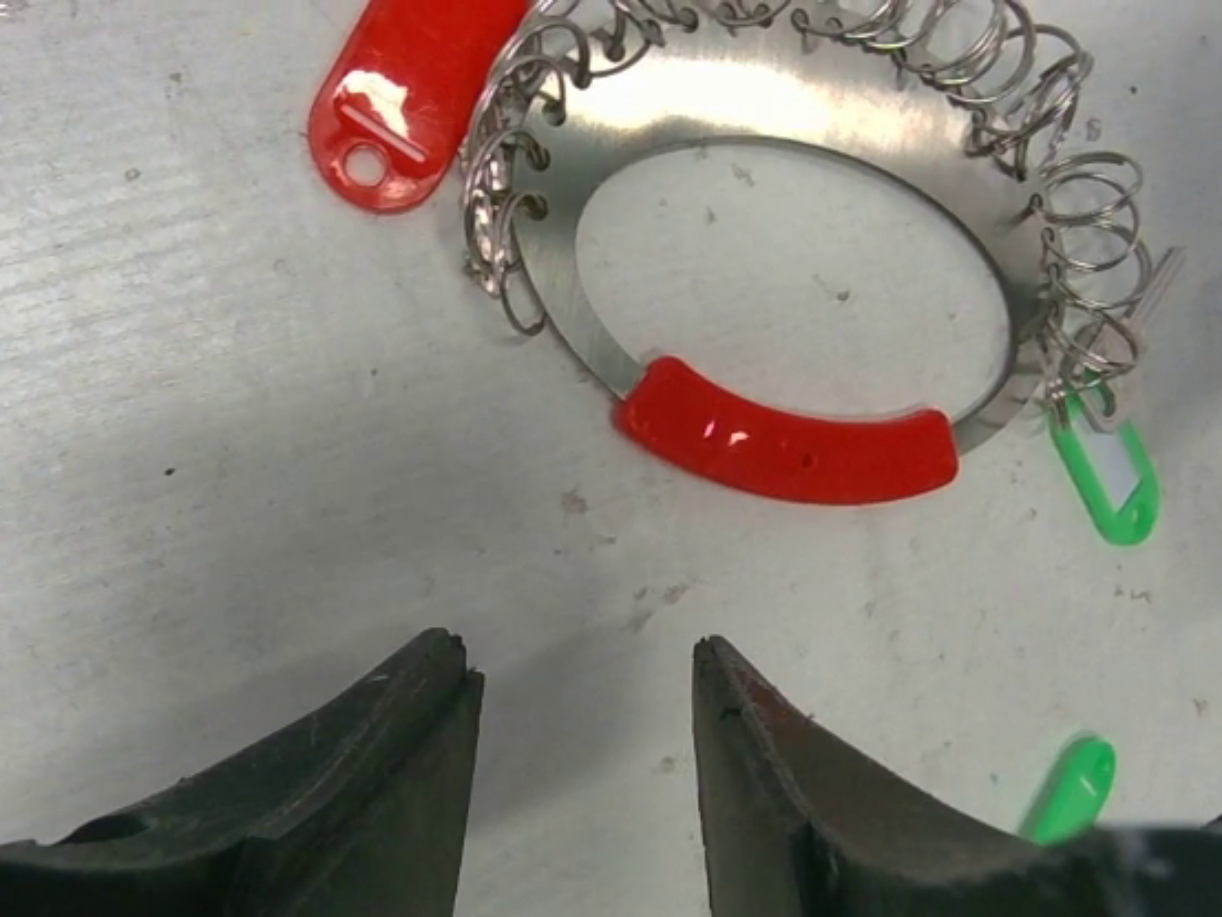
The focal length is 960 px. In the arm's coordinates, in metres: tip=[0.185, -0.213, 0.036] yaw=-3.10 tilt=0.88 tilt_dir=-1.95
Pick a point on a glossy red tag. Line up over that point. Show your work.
Glossy red tag: at (390, 116)
Going straight down, the gripper lands at: (516, 621)
Gap right in the picture ≈ -0.023 m
Gap up in the picture ≈ 0.084 m
Picture right, in the arm's axes = (cos(yaw), sin(yaw)) = (cos(-3.10), sin(-3.10)) = (-0.999, -0.042)
Picture up, in the arm's axes = (-sin(yaw), cos(yaw)) = (0.042, -0.999)
Move = gap right × picture right + gap up × picture up = -0.023 × (-0.999, -0.042) + 0.084 × (0.042, -0.999) = (0.027, -0.083) m
Target = tip + move = (0.185, -0.213) + (0.027, -0.083) = (0.212, -0.296) m
Length of the move = √(0.027² + (-0.083)²) = 0.087 m
Lined up before the move (within 0.02 m)? 0.087 ≥ 0.02, so no
